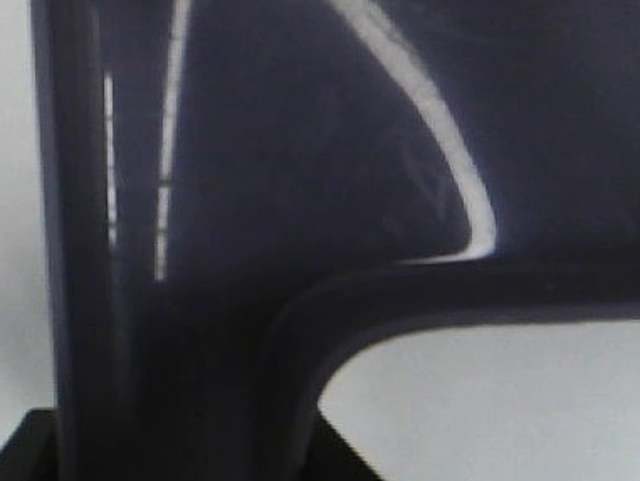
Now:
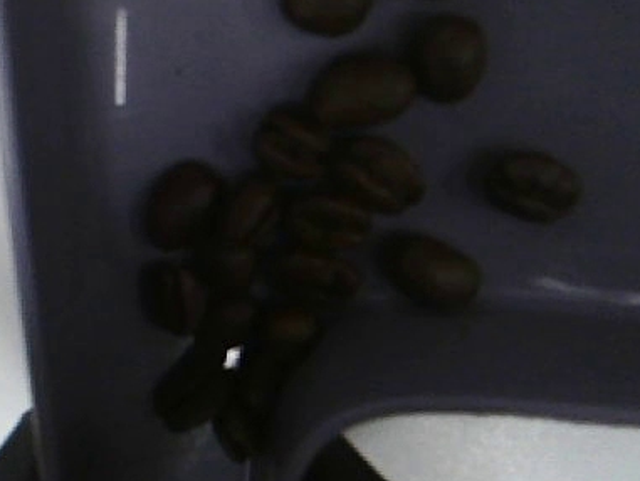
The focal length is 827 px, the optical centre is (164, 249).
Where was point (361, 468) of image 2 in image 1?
on the gripper
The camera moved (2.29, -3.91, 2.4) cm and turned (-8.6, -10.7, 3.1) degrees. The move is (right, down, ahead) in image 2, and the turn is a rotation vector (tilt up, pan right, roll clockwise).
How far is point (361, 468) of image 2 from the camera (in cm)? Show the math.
Match in image 1: it moves with the camera, so can't triangulate
Depth ≈ 9.7 cm
